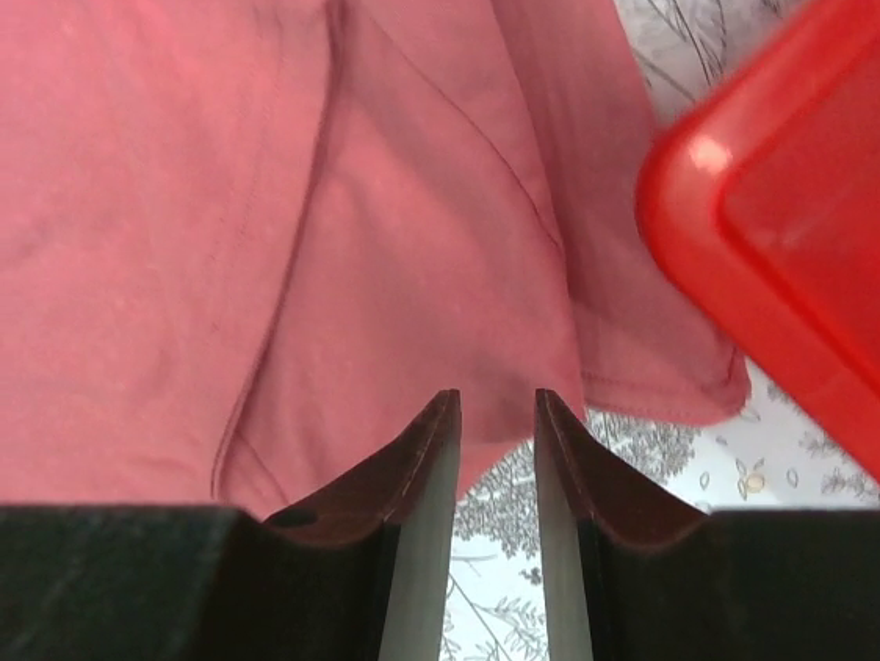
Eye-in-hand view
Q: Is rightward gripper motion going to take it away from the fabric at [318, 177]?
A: Yes
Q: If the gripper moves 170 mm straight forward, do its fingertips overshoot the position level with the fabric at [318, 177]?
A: Yes
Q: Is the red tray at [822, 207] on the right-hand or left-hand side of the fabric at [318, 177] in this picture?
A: right
